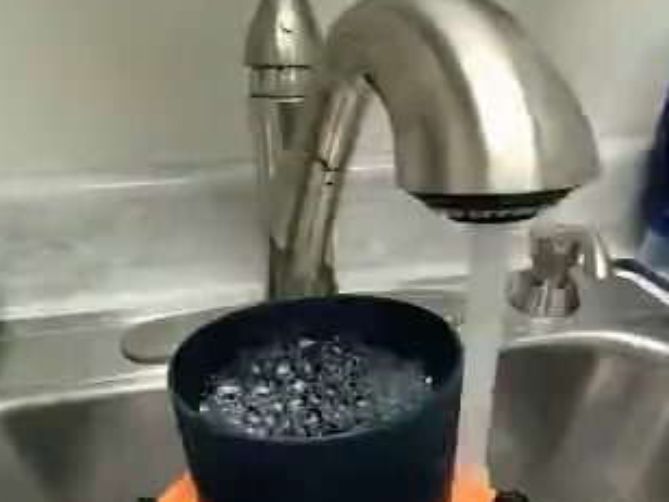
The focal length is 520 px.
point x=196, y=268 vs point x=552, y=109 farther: point x=196, y=268
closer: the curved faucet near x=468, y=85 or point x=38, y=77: the curved faucet near x=468, y=85
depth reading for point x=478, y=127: 6 inches
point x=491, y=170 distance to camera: 5 inches
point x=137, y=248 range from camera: 17 inches
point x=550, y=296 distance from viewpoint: 16 inches
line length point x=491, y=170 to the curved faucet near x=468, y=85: 1 inch
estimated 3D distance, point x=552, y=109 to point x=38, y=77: 15 inches
